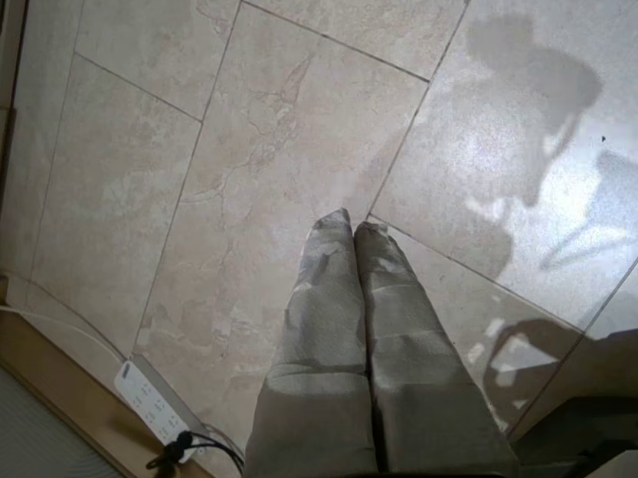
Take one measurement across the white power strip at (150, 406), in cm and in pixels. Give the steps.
Actual size ≈ 18.6 cm
Edge pixels: (120, 370), (176, 436)
Apparent size = √((176 − 120)² + (436 − 370)²) = 87 px
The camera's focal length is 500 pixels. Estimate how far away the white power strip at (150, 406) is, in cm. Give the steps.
Distance = focal length × actual size ÷ apparent size = 500 × 18.6 ÷ 87 = 106.9 cm
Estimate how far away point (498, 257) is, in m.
0.687
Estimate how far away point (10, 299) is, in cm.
127.3
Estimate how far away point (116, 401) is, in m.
1.127
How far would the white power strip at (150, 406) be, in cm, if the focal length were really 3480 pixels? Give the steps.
Distance = focal length × actual size ÷ apparent size = 3480 × 18.6 ÷ 87 = 744.0 cm
